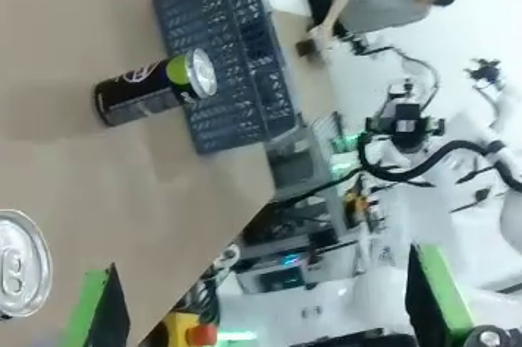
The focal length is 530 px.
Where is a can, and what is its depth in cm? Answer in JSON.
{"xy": [170, 82], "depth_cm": 56.7}
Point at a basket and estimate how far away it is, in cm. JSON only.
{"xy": [211, 12], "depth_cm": 80.5}
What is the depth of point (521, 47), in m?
3.78
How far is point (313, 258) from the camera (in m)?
2.88
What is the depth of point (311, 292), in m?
0.95
